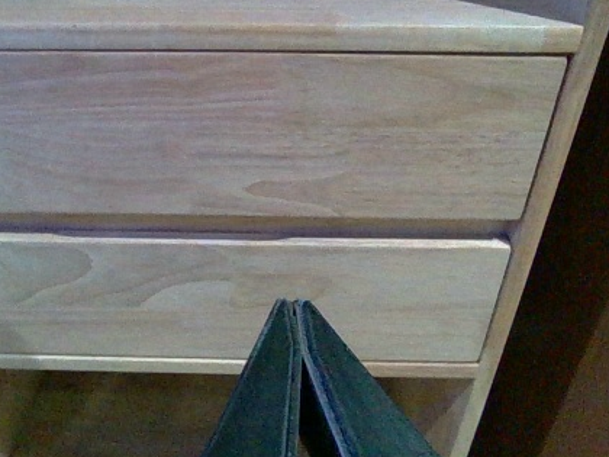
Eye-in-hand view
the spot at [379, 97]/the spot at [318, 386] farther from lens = the spot at [379, 97]
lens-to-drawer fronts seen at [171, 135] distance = 40 cm
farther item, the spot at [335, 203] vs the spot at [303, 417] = the spot at [335, 203]
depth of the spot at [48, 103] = 38 cm
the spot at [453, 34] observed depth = 38 cm
